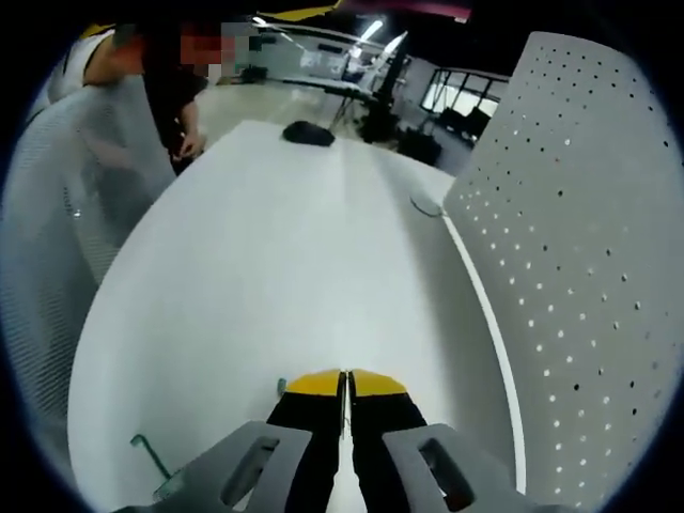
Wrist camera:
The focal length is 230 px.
distance from camera to the point at column 368, row 262 (millimetres):
215
the point at column 521, row 288 range from camera (millimetres):
177
the point at column 422, row 340 camera range (millimetres):
174
depth of the point at column 449, row 278 (millimetres):
239
depth of the point at column 231, row 337 (millimetres):
130
